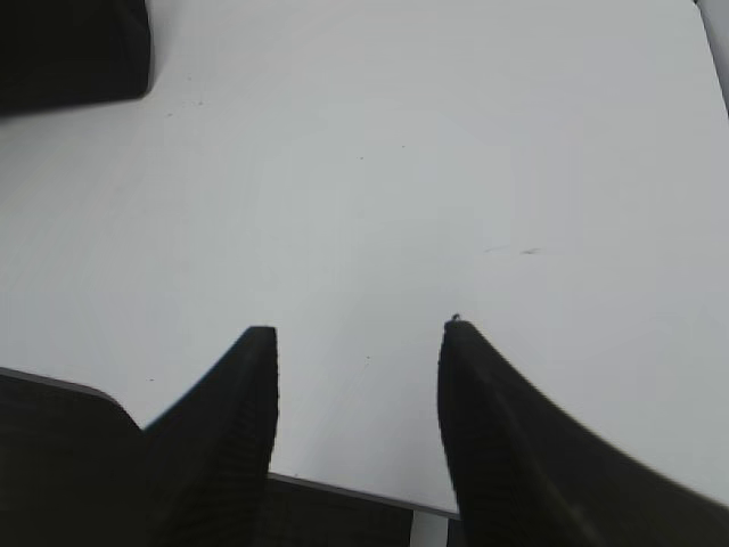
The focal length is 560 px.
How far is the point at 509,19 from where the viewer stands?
52.5cm

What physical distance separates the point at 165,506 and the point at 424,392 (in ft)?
0.907

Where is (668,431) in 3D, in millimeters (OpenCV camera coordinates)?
(173, 103, 325)

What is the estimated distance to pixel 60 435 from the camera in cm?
30.1

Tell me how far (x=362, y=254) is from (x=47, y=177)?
0.740 feet

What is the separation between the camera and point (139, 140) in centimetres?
41.3

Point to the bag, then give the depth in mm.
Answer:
(67, 51), 398 mm

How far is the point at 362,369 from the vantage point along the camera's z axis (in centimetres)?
33.1

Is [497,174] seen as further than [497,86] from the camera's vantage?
No

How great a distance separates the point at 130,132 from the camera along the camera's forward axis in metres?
0.417

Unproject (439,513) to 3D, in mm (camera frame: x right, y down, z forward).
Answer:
(38, 137, 295)

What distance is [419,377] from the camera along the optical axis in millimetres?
331

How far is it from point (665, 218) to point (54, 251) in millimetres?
421

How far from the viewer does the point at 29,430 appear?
30.1 centimetres

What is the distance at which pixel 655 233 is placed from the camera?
15.85 inches

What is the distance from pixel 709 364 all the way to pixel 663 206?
0.122m

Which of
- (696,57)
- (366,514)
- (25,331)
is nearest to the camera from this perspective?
(366,514)

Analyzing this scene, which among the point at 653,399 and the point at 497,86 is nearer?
the point at 653,399
